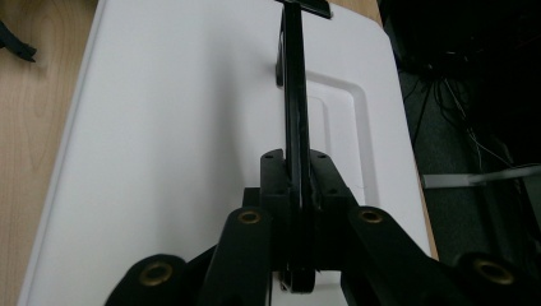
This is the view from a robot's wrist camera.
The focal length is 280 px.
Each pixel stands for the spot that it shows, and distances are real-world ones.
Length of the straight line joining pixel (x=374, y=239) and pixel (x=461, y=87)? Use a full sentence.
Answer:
The vector from pixel (x=374, y=239) to pixel (x=461, y=87) has a length of 206.8 cm.
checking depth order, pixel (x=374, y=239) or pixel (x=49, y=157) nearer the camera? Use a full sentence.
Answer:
The nearer to the camera, of pixel (x=374, y=239) and pixel (x=49, y=157), is pixel (x=374, y=239).
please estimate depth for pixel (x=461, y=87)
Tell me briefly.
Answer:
The distance from the camera to pixel (x=461, y=87) is 171.6 cm.
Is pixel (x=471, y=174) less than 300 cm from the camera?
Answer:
yep
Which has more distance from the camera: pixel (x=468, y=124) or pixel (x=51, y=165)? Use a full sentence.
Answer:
Between pixel (x=51, y=165) and pixel (x=468, y=124), the greater distance from the camera belongs to pixel (x=468, y=124).
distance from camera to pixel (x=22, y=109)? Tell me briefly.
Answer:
Along the camera's viewing axis, pixel (x=22, y=109) is 25.0 cm out.
